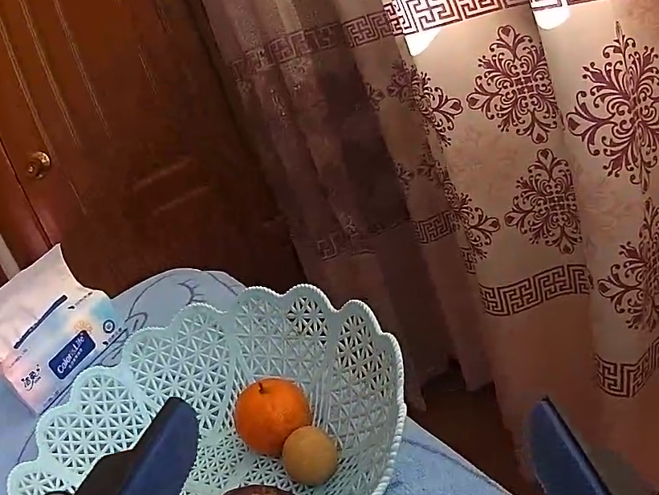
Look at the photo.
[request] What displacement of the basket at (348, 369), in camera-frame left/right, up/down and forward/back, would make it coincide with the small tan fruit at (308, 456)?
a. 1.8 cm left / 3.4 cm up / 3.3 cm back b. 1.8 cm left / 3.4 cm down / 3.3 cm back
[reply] b. 1.8 cm left / 3.4 cm down / 3.3 cm back
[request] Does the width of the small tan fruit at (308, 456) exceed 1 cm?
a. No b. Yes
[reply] b. Yes
